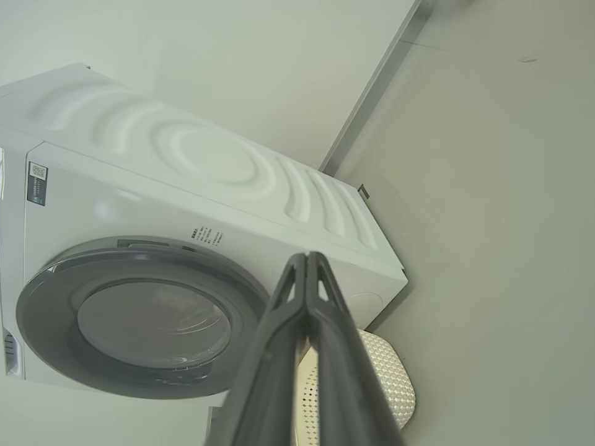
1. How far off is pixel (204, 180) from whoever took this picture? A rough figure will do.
Estimated at 539 millimeters.
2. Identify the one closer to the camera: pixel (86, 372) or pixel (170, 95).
It looks like pixel (86, 372) is nearer.
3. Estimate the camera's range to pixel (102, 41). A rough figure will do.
I'd estimate 863 millimeters.
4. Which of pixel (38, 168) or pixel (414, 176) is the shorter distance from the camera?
That would be pixel (38, 168).
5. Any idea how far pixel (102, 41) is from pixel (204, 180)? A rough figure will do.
Looks like 671 millimeters.
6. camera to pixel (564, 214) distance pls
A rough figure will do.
The depth is 417 millimeters.
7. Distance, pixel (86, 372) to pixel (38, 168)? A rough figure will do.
446 millimeters
